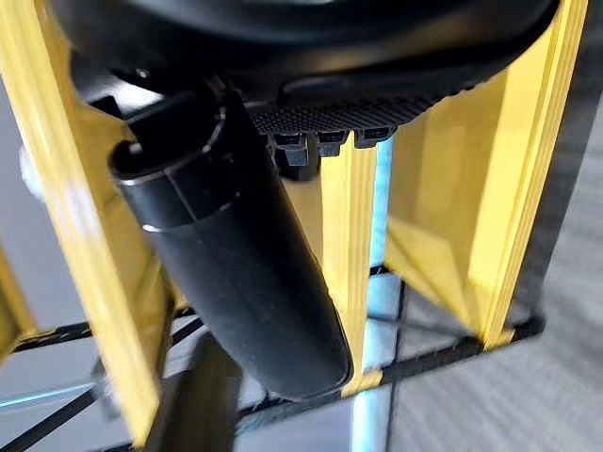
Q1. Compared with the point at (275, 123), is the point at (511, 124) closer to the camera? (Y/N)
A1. N

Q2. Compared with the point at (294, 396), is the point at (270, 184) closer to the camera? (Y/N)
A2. Y

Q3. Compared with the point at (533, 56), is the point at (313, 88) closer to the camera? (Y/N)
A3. Y

